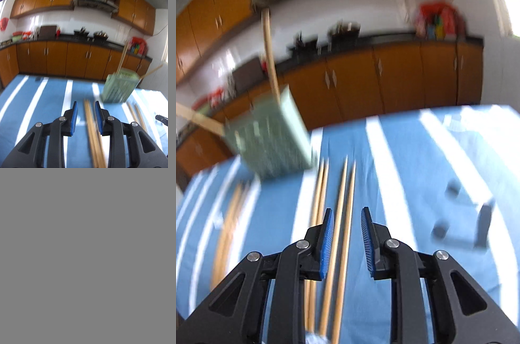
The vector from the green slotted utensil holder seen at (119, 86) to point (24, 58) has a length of 1.78 metres.
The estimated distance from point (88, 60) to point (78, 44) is 0.35 metres.
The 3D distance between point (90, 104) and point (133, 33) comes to 2.35 metres.
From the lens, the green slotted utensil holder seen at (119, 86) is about 0.28 metres away.
